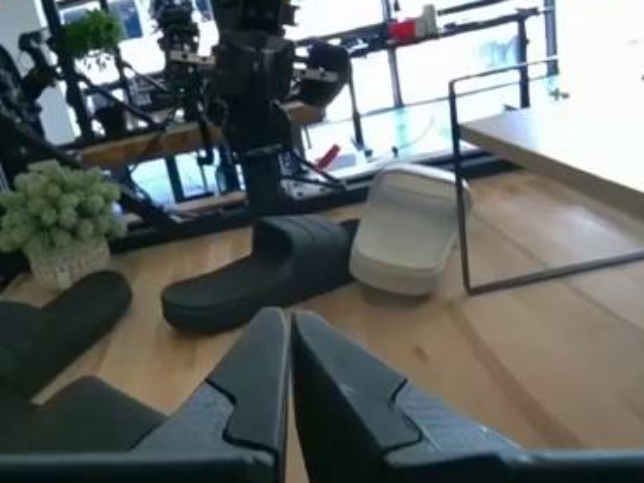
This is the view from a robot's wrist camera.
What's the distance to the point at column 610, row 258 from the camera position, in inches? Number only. 20.9
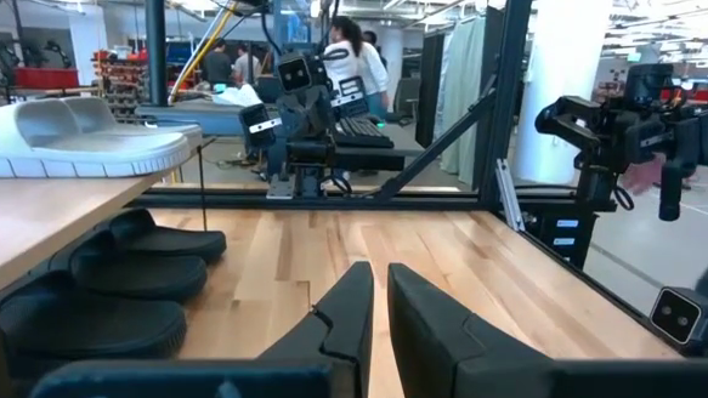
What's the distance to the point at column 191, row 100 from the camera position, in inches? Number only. 48.5
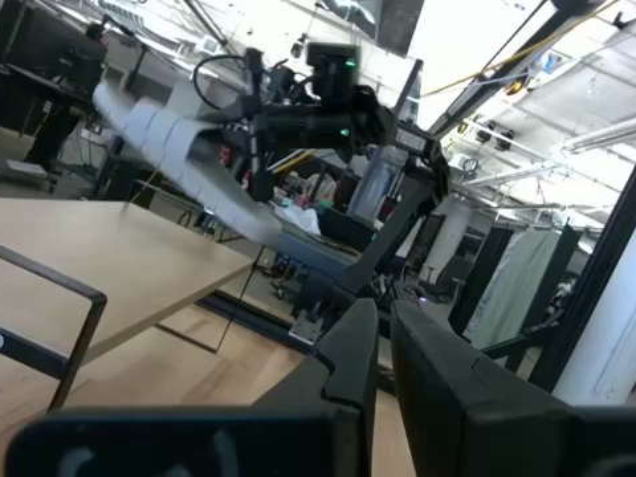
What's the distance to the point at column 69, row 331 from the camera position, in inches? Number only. 8.7
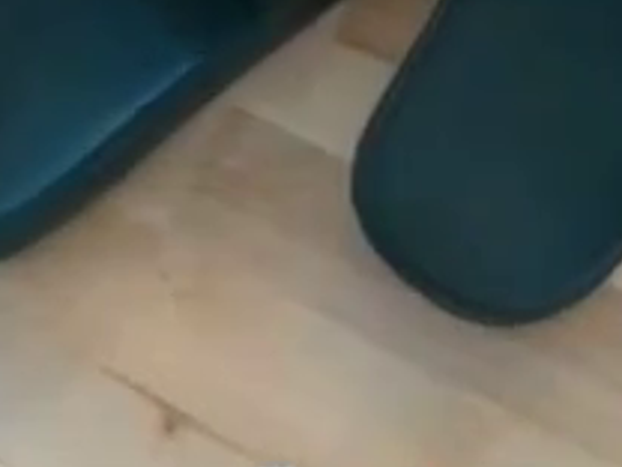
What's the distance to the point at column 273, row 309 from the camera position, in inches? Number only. 11.3
